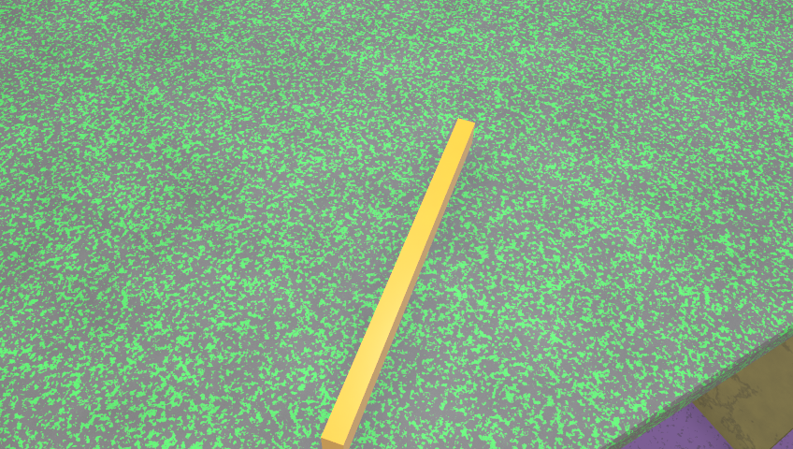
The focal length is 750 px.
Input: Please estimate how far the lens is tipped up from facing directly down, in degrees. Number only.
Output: 38
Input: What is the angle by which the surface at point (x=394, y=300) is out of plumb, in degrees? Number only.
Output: 90
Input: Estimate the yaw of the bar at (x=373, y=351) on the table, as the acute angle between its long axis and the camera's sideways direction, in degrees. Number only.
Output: 71
